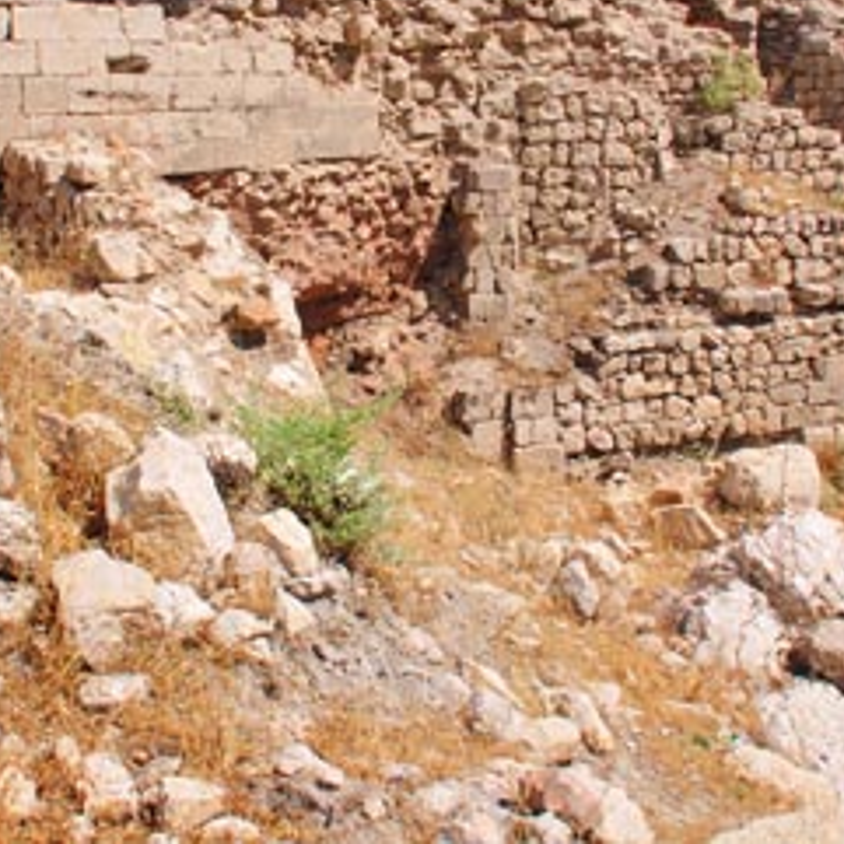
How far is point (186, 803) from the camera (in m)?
3.285
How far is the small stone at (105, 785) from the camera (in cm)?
326.4
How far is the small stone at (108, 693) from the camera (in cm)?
358.2
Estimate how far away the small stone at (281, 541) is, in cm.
443.4
